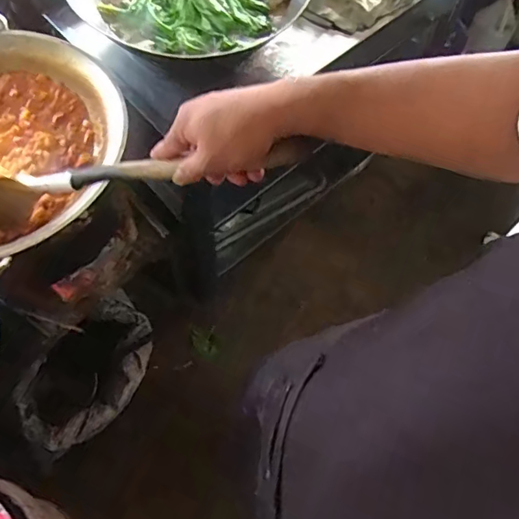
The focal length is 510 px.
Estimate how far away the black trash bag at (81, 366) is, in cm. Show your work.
Edges: (15, 409), (151, 326)
Actual size: about 40.1 cm
Size in the image = sqrt((151 - 15)^2 + (409 - 326)^2) = 159 px
Distance from the camera = focal length * actual size / size in the image = 510 * 40.1 / 159 = 128.6 cm
